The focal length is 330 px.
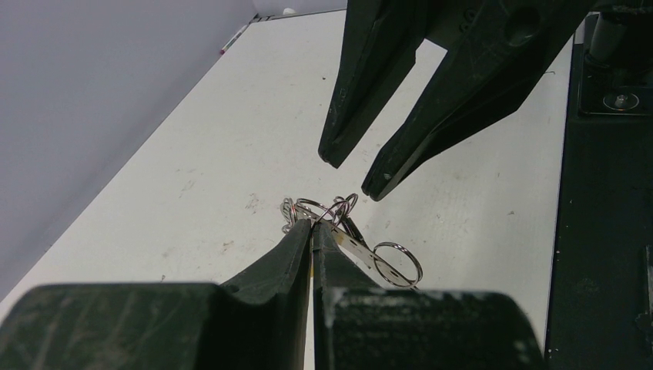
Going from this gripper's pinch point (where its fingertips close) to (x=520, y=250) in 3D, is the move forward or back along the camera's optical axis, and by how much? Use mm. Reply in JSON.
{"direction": "forward", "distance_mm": 160}

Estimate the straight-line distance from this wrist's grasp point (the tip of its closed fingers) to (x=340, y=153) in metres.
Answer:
0.035

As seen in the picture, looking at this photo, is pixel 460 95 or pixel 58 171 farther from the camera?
pixel 58 171

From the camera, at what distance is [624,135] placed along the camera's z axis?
13.43 inches

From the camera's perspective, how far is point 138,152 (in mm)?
663

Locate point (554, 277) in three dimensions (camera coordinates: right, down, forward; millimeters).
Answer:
(199, 77, 286)

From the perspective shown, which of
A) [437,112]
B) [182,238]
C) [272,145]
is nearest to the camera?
[437,112]

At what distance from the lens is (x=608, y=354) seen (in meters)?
0.243

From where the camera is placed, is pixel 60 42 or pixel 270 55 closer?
pixel 60 42

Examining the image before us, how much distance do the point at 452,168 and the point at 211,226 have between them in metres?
0.326

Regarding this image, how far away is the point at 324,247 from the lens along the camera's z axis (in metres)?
0.110

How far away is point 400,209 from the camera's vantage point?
38.1 cm

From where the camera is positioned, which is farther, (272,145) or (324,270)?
(272,145)

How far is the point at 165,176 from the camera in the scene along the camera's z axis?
57.9 centimetres

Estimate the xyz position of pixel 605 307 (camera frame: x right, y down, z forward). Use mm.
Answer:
(222, 93, 261)

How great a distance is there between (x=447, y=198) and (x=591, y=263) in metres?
0.137

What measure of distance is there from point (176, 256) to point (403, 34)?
1.405 ft

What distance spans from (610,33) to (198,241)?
0.550 m

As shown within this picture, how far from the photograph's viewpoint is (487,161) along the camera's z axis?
38.0cm

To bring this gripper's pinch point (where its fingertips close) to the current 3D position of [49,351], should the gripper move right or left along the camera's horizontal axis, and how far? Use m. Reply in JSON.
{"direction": "left", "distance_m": 0.020}

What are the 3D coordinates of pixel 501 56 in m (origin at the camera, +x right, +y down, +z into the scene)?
(0.052, -0.039, 0.097)

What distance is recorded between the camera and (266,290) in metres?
0.073

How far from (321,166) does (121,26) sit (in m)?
0.515

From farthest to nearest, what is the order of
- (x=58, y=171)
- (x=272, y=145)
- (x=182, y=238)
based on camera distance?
1. (x=58, y=171)
2. (x=272, y=145)
3. (x=182, y=238)

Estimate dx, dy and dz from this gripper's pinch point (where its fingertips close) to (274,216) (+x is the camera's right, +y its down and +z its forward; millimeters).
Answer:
(-61, 18, 289)

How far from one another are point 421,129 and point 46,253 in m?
0.678

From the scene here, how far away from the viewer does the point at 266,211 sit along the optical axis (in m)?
0.448
